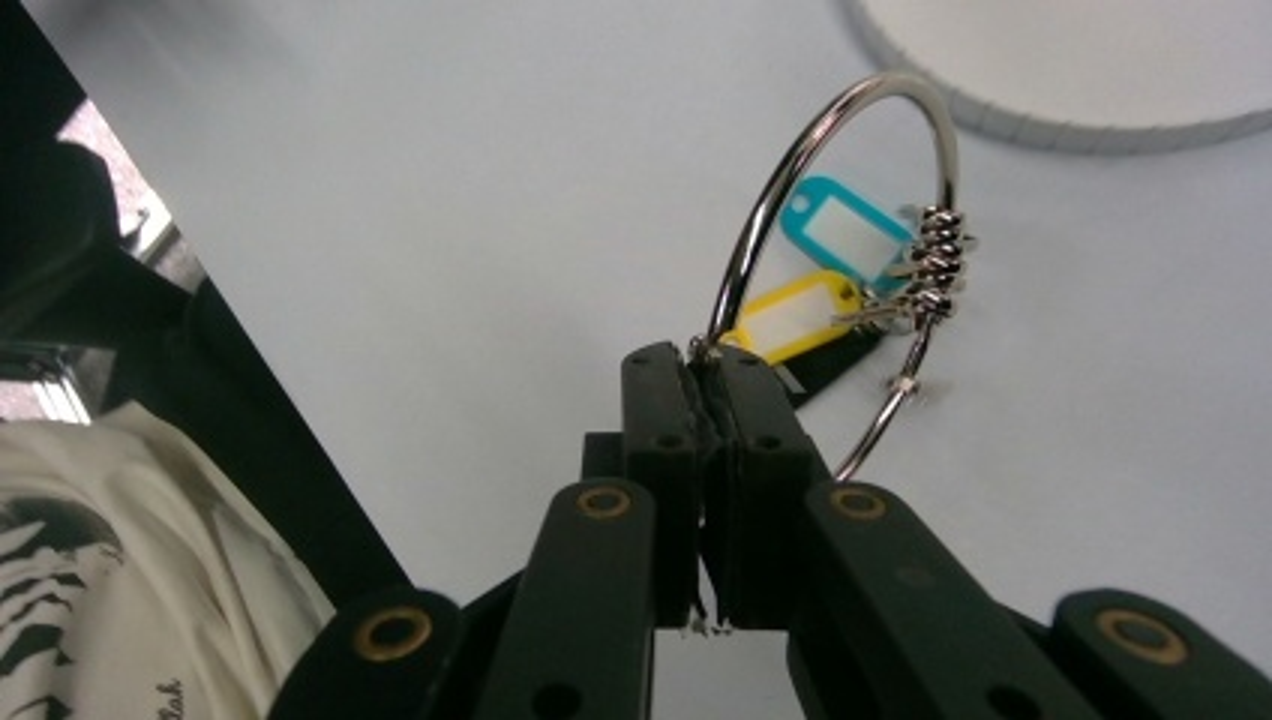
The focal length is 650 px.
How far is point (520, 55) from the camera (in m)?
0.26
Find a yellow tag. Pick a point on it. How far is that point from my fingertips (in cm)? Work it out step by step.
Where the fingertips would meet: at (686, 397), depth ≈ 11.2 cm
Yellow tag: at (784, 328), depth ≈ 20.6 cm
Forward = object depth − fingertip depth = 20.6 − 11.2 = 9.4 cm
Right of the fingertips ≈ 3.8 cm
Down from the fingertips ≈ -1.6 cm
Total distance = √(forward² + right² + down²) = √(9.4² + 3.8² + (-1.6)²) = 10.3 cm
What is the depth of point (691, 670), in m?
0.21
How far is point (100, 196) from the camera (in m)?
0.40
